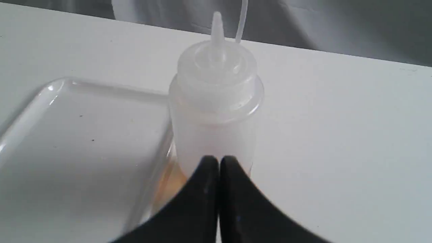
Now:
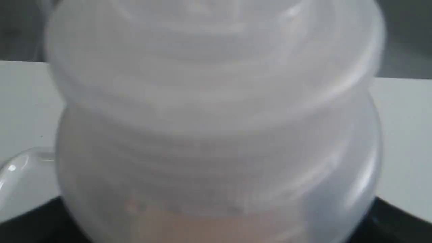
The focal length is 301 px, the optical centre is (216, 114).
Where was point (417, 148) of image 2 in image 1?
[374, 108]
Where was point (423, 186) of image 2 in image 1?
[373, 134]
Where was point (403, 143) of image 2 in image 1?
[364, 103]
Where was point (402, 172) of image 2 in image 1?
[359, 123]
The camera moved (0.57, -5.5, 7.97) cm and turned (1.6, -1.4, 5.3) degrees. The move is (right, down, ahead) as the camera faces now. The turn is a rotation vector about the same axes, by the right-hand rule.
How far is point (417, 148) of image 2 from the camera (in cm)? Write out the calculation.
In image 1: (374, 108)
Lens distortion: small
With the camera's turn undone = (374, 108) rotated by (-1.6, 1.4, -5.3) degrees = (382, 101)
Shift in y = 101 - 148 = -47 px
Pixels from centre = 101 - 114 = -13 px
Depth = (focal length * move down - pixels from centre * move ahead) / shift = (301 * (-5.5) - (-13) * 7.97) / (-47) = (-1655.5 - (-103.61)) / (-47) = -1551.89 / (-47) = 33.0 cm
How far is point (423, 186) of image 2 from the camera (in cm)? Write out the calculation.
In image 1: (373, 134)
Lens distortion: small
With the camera's turn undone = (373, 134) rotated by (-1.6, 1.4, -5.3) degrees = (384, 128)
Shift in y = 128 - 186 = -58 px
Pixels from centre = 128 - 114 = 14 px
Depth = (focal length * move down - pixels from centre * move ahead) / shift = (301 * (-5.5) - 14 * 7.97) / (-58) = (-1655.5 - 111.58) / (-58) = -1767.08 / (-58) = 30.5 cm
